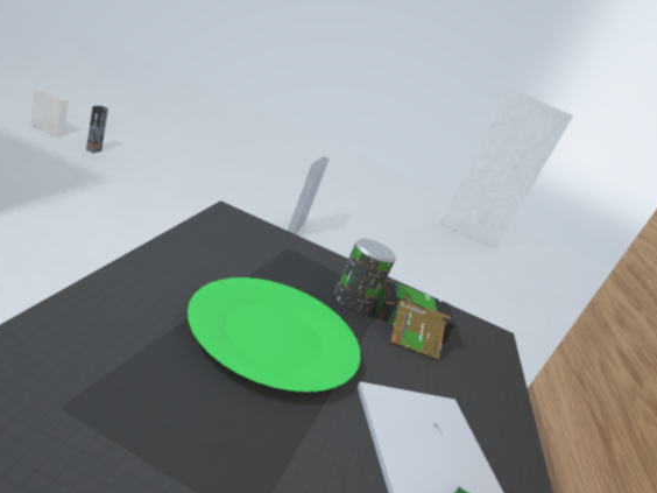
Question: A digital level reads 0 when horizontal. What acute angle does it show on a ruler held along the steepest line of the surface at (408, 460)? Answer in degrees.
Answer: 0

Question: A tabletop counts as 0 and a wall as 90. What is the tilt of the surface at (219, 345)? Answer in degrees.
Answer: 13

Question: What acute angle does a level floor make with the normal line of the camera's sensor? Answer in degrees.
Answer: 22

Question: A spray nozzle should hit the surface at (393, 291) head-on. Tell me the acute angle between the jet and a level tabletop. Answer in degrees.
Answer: 90

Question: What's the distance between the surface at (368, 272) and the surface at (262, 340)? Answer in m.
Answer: 0.229

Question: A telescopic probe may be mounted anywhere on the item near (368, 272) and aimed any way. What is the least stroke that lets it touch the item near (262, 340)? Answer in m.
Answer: 0.058

